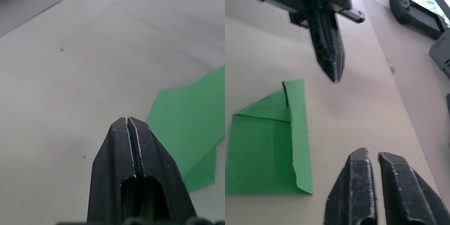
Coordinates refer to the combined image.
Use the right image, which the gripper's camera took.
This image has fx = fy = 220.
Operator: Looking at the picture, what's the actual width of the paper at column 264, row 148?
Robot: 7.0 centimetres.
